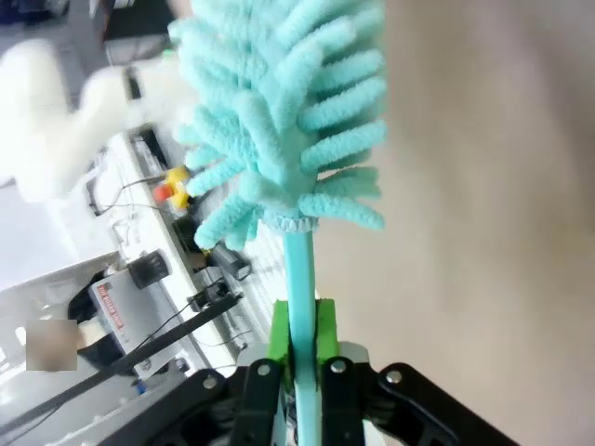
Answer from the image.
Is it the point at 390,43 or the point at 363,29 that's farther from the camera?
the point at 390,43
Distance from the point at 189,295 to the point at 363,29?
85.5 centimetres
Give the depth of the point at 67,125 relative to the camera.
38.4 centimetres
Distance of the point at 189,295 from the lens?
84.7 centimetres
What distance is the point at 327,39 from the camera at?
7.7 centimetres
